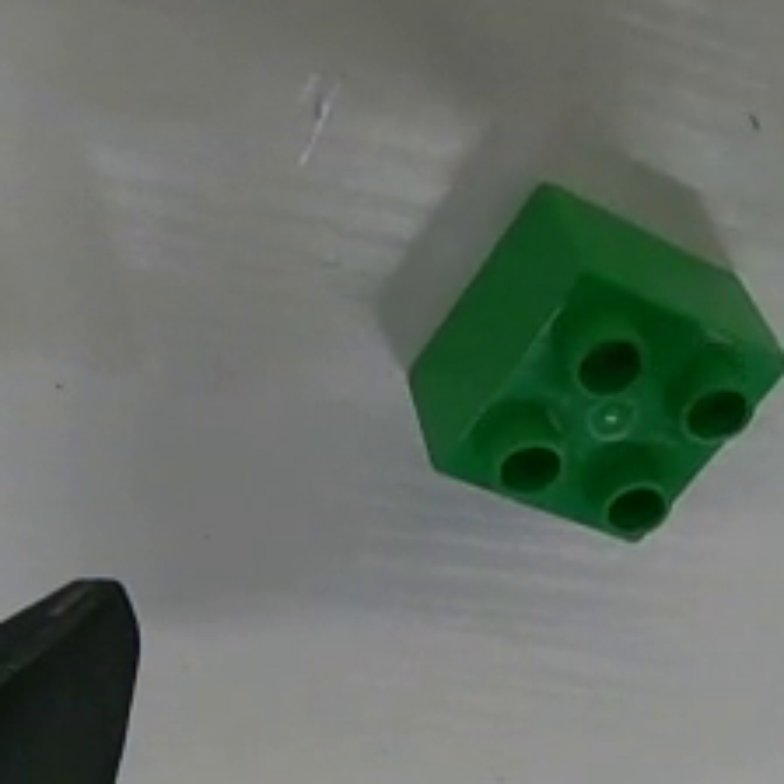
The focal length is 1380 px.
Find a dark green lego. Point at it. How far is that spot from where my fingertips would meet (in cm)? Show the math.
Where the fingertips would meet: at (420, 622), depth ≈ 14.9 cm
Dark green lego: at (603, 358), depth ≈ 15.4 cm
Forward = object depth − fingertip depth = 15.4 − 14.9 = 0.5 cm
Right of the fingertips ≈ 2.0 cm
Down from the fingertips ≈ -2.9 cm
Total distance = √(forward² + right² + down²) = √(0.5² + 2.0² + (-2.9)²) = 3.6 cm
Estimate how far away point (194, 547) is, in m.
0.186
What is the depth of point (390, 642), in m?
0.205
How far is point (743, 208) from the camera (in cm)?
16.8
